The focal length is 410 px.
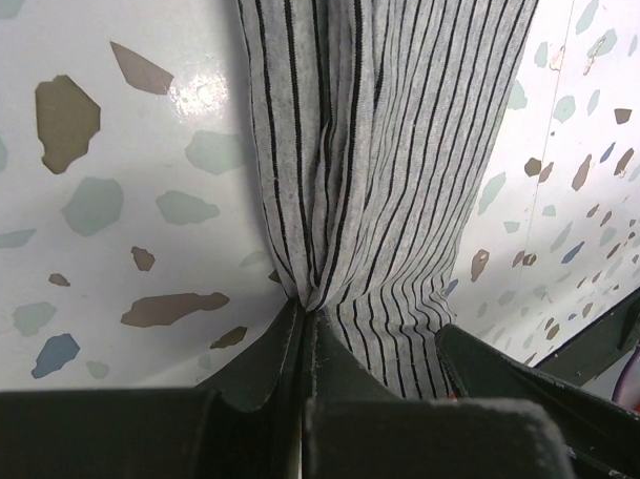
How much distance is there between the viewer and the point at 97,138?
0.298ft

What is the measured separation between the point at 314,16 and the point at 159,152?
50mm

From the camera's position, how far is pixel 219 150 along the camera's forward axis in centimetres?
10.6

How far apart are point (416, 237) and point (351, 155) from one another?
0.05 meters

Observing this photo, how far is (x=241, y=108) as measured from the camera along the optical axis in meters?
0.10

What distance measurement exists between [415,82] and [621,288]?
1.089 ft

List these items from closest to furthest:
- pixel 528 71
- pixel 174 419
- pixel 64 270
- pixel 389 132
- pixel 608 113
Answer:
pixel 174 419, pixel 64 270, pixel 389 132, pixel 528 71, pixel 608 113

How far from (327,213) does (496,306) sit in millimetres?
158

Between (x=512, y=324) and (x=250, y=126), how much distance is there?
227mm

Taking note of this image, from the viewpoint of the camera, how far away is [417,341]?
16.8 cm

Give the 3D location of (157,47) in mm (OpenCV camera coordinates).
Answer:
(-35, -41, 87)

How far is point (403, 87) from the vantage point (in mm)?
119

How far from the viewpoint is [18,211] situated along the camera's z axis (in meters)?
0.09

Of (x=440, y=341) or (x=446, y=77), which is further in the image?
(x=440, y=341)

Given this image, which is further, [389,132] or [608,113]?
[608,113]

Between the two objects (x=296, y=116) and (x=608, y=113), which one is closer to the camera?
(x=296, y=116)

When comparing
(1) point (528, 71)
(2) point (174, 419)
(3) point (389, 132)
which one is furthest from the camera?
(1) point (528, 71)

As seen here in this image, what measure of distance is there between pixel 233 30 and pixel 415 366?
0.447 ft

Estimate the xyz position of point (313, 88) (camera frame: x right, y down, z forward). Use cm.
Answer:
(-0.2, -3.9, 10.5)

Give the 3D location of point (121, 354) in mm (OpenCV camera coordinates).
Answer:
(-60, 35, 124)

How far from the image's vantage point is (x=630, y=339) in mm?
404

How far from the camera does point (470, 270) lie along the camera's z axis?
0.654 ft

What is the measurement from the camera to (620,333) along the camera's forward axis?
1.313 feet
